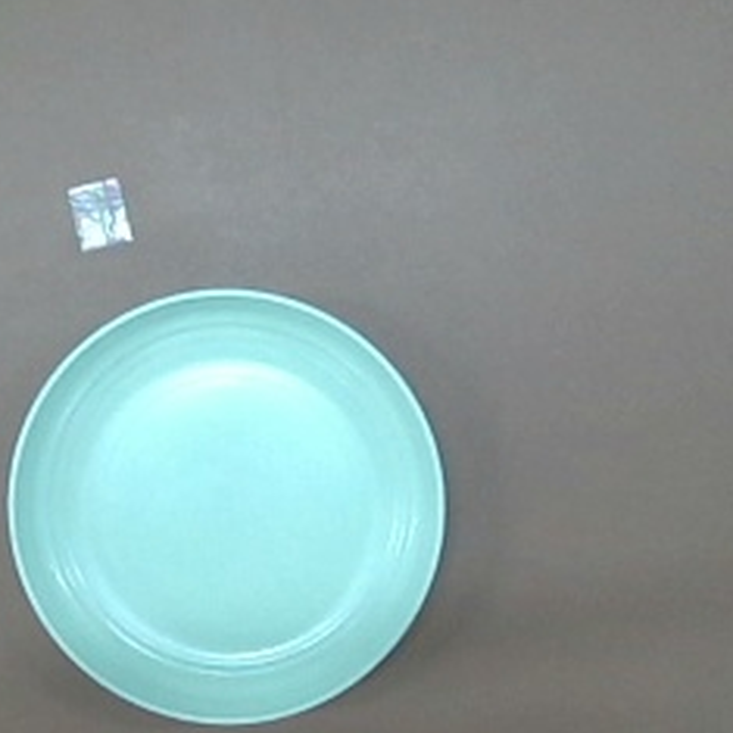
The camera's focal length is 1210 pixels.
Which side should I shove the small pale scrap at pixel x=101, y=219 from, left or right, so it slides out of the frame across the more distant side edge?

Left.

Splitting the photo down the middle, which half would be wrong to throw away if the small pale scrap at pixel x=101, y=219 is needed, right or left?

Left.

